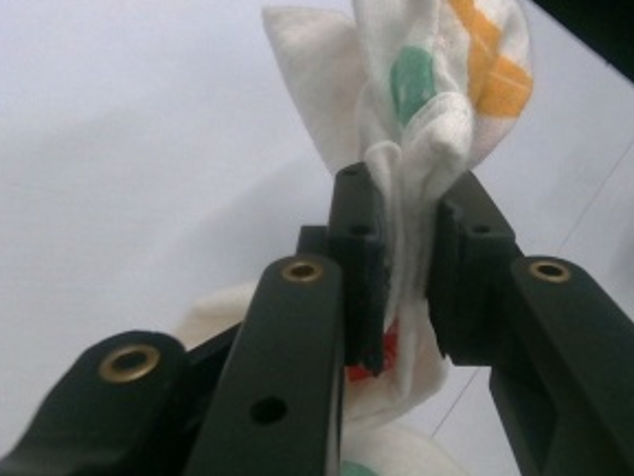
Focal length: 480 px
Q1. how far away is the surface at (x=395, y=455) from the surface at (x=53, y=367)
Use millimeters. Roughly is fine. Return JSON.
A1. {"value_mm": 111}

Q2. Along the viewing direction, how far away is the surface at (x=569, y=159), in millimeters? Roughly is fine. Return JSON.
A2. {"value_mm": 281}

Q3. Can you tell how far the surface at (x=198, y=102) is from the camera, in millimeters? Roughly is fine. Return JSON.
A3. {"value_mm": 220}

